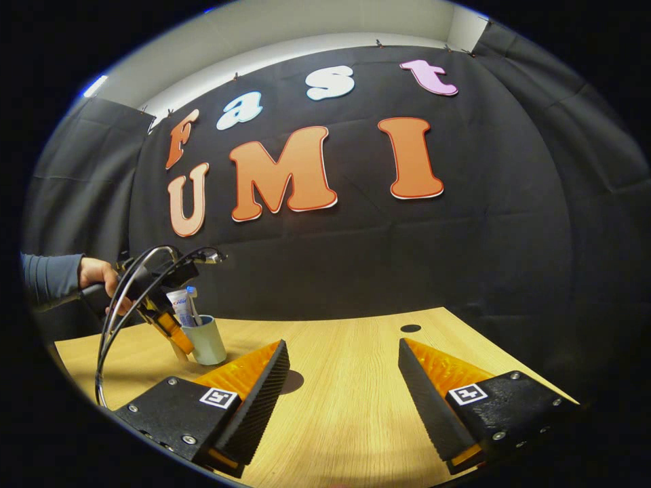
(1) How far is pixel (375, 131) from where the picture was taken?
(A) 23.0 inches (B) 45.9 inches (C) 11.5 inches (D) 5.8 inches
Solution: (A)
(2) How far is pixel (308, 324) from where the picture was taken?
(A) 25.6 inches (B) 55.0 inches
Solution: (A)
(3) How far is pixel (202, 198) from where the picture was taken?
(A) 61.3 inches (B) 30.1 inches
Solution: (B)
(4) How far is pixel (363, 188) from where the picture was taken?
(A) 15.4 inches (B) 23.8 inches
Solution: (B)
(5) How far is pixel (385, 251) from where the picture was taken?
(A) 5.3 inches (B) 14.5 inches (C) 24.1 inches (D) 8.8 inches
Solution: (C)
